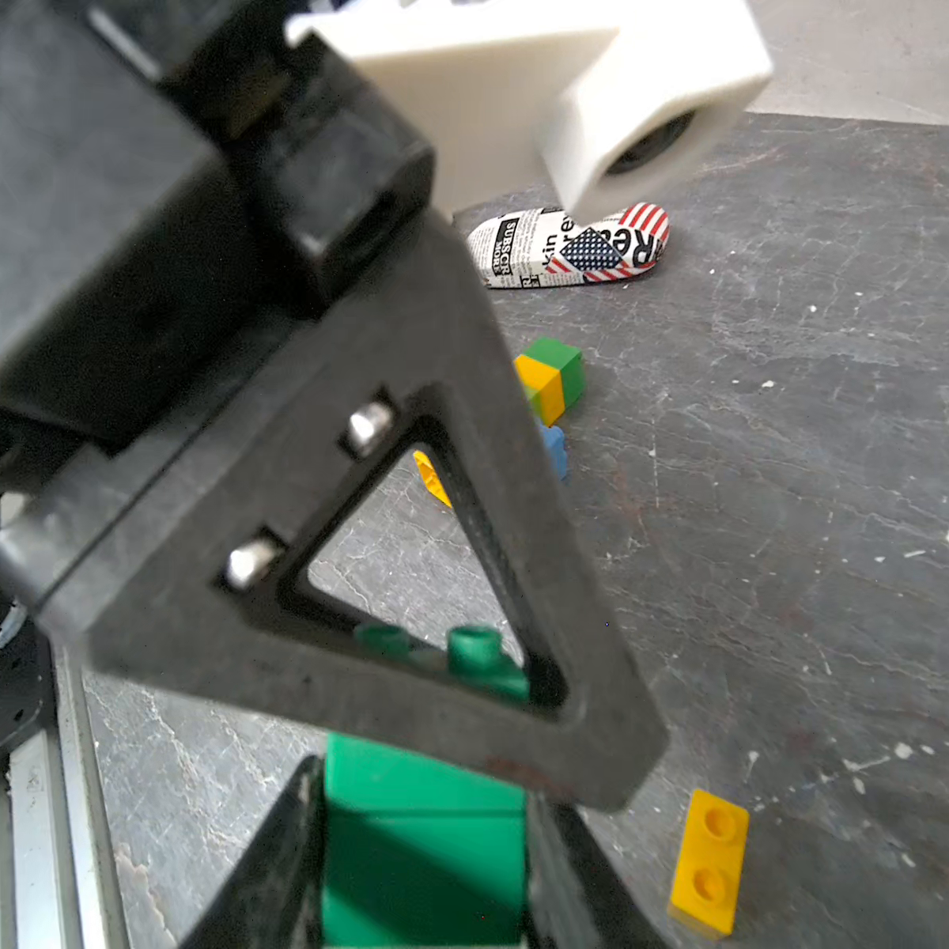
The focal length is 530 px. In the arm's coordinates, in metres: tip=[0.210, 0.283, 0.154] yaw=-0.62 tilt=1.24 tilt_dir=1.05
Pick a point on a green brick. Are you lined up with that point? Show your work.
Green brick: at (421, 863)
Going straight down, the gripper lands at: (433, 778)
Gap right in the image ≈ 0.002 m
Gap up in the image ≈ -0.015 m
Image right, in the arm's axes = (cos(yaw), sin(yaw)) = (cos(-0.62), sin(-0.62)) = (0.814, -0.581)
Image up, in the arm's axes = (-sin(yaw), cos(yaw)) = (0.581, 0.814)
Move = gap right × image right + gap up × image up = 0.002 × (0.814, -0.581) + (-0.015) × (0.581, 0.814) = (-0.007, -0.013) m
Target = tip + move = (0.210, 0.283) + (-0.007, -0.013) = (0.203, 0.270) m
Distance to move = √((-0.007)² + (-0.013)²) = 0.015 m
Lined up (within 0.02 m)? 0.015 < 0.02, so yes
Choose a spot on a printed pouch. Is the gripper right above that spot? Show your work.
Printed pouch: at (575, 246)
Going straight down, the gripper lands at: (433, 778)
Gap right in the image ≈ 0.081 m
Gap up in the image ≈ 0.355 m
Image right, in the arm's axes = (cos(yaw), sin(yaw)) = (cos(-0.62), sin(-0.62)) = (0.814, -0.581)
Image up, in the arm's axes = (-sin(yaw), cos(yaw)) = (0.581, 0.814)
Move = gap right × image right + gap up × image up = 0.081 × (0.814, -0.581) + 0.355 × (0.581, 0.814) = (0.272, 0.242) m
Target = tip + move = (0.210, 0.283) + (0.272, 0.242) = (0.482, 0.525) m
Distance to move = √(0.272² + 0.242²) = 0.364 m
Lined up (within 0.02 m)? 0.364 ≥ 0.02, so no
